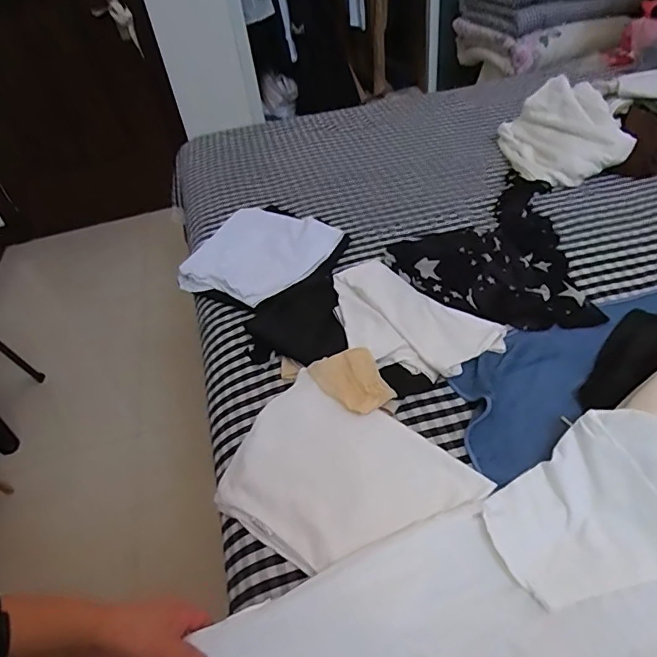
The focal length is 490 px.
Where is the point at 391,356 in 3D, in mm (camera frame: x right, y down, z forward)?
(95, 42, 738)

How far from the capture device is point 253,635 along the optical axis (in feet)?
1.619

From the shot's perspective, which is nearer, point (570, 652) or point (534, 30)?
point (570, 652)

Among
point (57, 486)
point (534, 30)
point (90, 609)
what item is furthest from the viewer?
point (534, 30)

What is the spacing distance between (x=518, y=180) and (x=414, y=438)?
749 millimetres

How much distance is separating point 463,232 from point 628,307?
1.052 feet

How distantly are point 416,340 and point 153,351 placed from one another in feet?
4.721

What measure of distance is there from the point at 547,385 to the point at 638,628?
31.3 centimetres

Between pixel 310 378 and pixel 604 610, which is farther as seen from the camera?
pixel 310 378

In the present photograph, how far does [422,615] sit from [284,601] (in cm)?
14.3

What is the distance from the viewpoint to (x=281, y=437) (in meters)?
0.658

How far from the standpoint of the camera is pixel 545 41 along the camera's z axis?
209.8cm

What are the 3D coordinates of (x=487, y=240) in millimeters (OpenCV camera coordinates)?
(301, -166, 927)

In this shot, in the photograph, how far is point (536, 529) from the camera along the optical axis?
1.811 ft

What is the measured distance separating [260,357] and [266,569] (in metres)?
0.330

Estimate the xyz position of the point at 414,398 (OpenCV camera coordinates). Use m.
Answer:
(0.126, 0.103, 0.715)

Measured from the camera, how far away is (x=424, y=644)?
47.3cm

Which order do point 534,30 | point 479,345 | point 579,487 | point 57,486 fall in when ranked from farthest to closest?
1. point 534,30
2. point 57,486
3. point 479,345
4. point 579,487

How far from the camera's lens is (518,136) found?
125.8 centimetres

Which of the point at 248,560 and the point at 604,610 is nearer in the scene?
the point at 604,610

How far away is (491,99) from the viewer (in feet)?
5.088

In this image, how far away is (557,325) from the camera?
79.6cm

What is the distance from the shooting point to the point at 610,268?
884 mm
